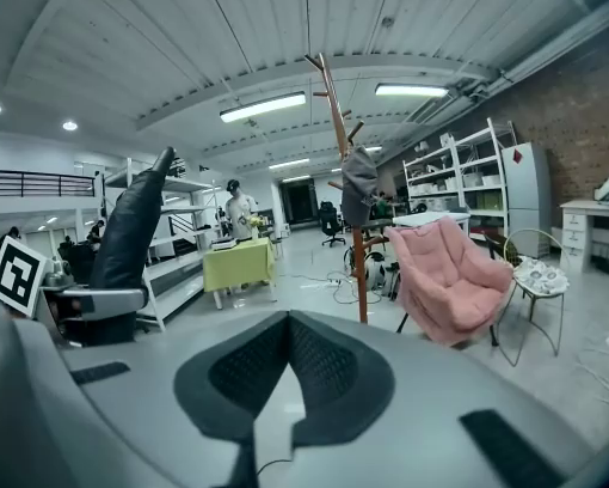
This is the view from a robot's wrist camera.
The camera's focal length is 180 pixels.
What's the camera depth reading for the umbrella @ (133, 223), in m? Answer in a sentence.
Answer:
Seen from the camera, the umbrella @ (133, 223) lies at a depth of 0.17 m.
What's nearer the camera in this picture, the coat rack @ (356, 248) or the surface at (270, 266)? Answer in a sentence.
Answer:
In this photo, of the coat rack @ (356, 248) and the surface at (270, 266), the one closer to the camera is the coat rack @ (356, 248).
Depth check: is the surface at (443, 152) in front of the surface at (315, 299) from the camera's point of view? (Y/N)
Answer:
N
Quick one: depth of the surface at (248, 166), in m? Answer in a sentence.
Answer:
The distance from the camera to the surface at (248, 166) comes out to 4.70 m.
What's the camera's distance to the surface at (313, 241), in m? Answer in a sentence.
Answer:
In this image, the depth of the surface at (313, 241) is roughly 5.28 m.
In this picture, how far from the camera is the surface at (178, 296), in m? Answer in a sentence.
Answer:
From where the picture was taken, the surface at (178, 296) is about 2.13 m away.
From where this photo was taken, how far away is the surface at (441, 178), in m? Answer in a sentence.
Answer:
From the viewpoint of this photo, the surface at (441, 178) is 3.25 m away.
